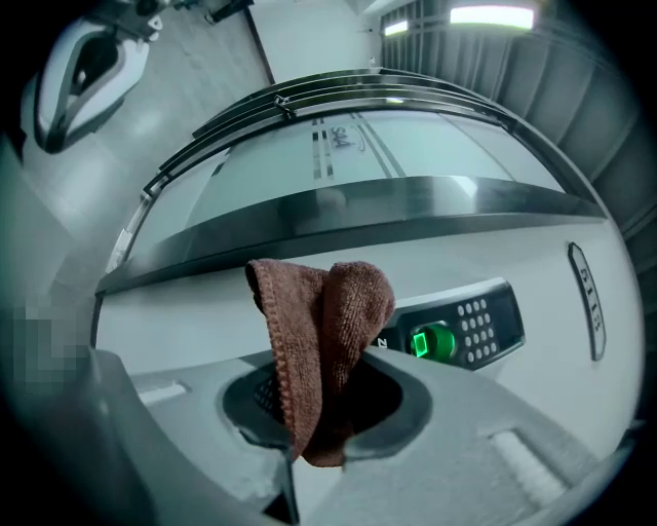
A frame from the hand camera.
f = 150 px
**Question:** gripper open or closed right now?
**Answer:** The gripper is closed.

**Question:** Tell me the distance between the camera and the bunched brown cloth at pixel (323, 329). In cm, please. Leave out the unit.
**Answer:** 7.1

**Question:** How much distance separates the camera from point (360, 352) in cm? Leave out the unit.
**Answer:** 7.0

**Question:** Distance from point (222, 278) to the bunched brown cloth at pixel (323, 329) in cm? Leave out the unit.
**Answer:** 18.8

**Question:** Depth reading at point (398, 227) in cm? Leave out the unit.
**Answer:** 16.0

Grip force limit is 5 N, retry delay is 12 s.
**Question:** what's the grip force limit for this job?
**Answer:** 5 N

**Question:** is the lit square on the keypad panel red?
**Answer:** No, it's green.

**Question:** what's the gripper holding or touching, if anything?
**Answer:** a brown cloth

